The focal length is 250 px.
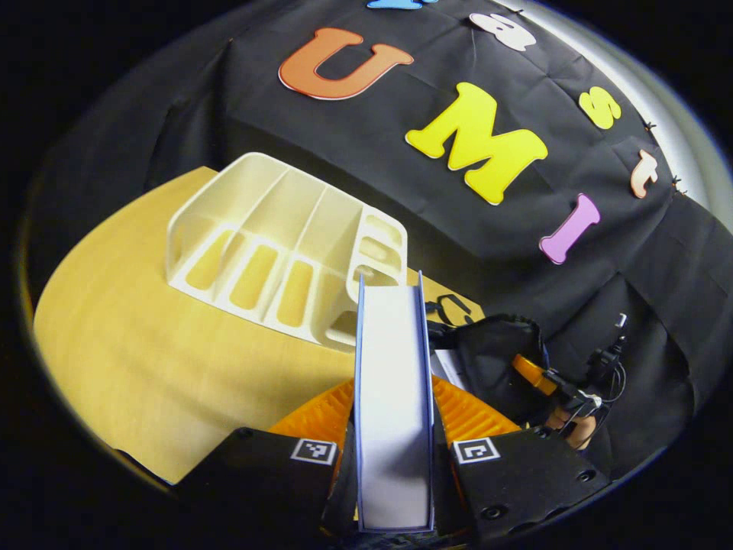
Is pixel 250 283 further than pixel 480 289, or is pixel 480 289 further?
pixel 480 289

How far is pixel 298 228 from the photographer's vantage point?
466mm

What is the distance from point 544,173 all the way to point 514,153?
12.7 cm

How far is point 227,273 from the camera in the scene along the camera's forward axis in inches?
15.02

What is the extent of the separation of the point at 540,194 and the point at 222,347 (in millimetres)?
878

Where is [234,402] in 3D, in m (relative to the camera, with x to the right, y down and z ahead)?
(-0.183, 0.188, 0.243)

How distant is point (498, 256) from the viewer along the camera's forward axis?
2.268 feet

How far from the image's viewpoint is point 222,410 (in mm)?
225

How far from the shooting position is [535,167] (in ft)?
1.677

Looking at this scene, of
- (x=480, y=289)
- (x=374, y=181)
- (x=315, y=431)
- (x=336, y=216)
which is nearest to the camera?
(x=315, y=431)

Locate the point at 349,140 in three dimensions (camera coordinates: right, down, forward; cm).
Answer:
(-5.4, -38.4, 52.3)

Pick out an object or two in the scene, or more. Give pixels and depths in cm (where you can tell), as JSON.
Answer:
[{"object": "white book", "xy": [450, 368], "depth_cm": 45.0}, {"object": "thick book", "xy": [391, 336], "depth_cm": 12.6}, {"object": "wooden table", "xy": [140, 359]}, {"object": "white bookshelf", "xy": [276, 244], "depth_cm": 48.6}, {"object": "schoolbag", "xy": [494, 355], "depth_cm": 40.4}]

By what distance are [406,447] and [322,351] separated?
0.325 meters

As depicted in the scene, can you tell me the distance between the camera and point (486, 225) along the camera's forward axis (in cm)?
65.2

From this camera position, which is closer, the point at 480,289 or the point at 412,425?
the point at 412,425

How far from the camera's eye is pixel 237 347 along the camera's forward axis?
1.008ft

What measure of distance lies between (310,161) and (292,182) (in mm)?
216

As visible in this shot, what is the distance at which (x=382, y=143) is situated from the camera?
529 mm
